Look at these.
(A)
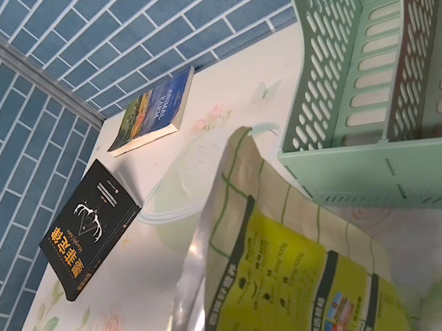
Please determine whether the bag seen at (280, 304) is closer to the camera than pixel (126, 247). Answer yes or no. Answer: Yes
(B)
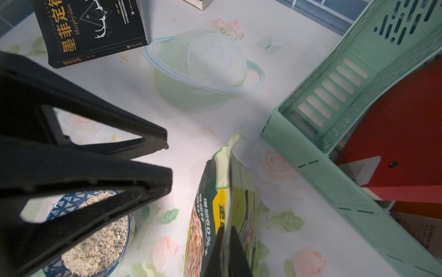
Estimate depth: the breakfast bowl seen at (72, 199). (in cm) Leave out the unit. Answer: 22.5
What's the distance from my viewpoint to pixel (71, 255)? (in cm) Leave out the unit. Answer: 19.6
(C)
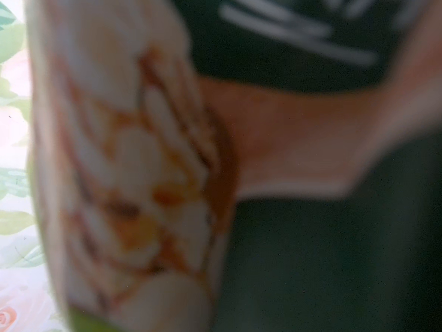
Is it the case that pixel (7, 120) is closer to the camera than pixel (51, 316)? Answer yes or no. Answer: Yes
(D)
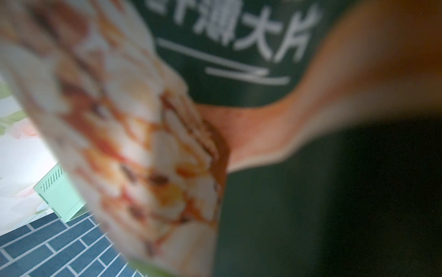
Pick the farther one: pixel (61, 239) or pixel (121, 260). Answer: pixel (121, 260)
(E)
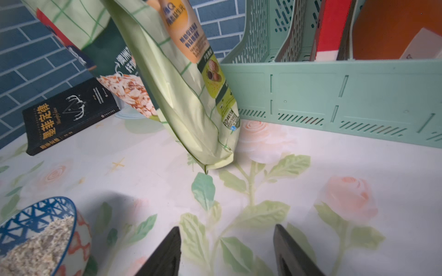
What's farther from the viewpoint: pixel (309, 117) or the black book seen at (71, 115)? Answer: black book seen at (71, 115)
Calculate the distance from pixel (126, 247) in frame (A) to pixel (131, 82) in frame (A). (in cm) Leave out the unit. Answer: 40.5
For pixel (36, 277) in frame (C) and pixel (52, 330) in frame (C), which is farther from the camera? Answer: pixel (52, 330) in frame (C)
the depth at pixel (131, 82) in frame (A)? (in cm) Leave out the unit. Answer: 76.6
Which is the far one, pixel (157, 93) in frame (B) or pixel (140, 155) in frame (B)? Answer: pixel (157, 93) in frame (B)
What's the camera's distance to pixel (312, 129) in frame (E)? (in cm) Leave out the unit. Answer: 23.2
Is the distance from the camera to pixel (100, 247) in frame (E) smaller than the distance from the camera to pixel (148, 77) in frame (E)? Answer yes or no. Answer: No
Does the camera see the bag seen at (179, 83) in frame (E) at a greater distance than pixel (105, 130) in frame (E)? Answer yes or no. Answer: No
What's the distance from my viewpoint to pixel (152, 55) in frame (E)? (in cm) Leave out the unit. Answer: 11.8
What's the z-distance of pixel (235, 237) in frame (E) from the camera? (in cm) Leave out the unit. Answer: 16.1
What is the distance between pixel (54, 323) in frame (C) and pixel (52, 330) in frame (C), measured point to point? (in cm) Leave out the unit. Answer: 1.0
